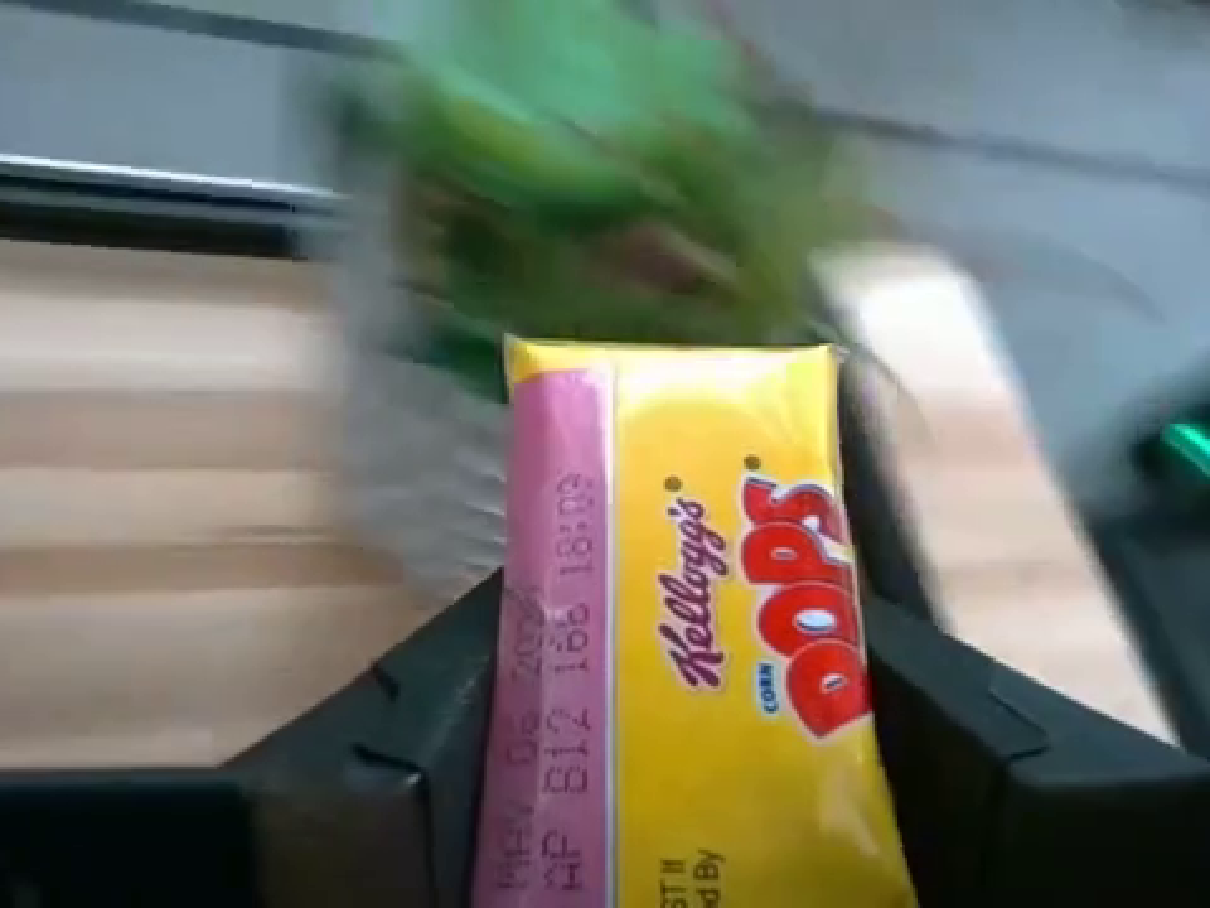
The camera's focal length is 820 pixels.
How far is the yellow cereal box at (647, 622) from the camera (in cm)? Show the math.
Physical span ≈ 3.4 cm
Opposite edges: (500, 622), (863, 622)
Span in pixels = 863 - 500 = 363 px
Depth = focal length * physical span / span in pixels = 820 * 3.4 / 363 = 7.7 cm
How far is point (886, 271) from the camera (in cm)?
44.0
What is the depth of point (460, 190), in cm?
19.5
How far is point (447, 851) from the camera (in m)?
0.064
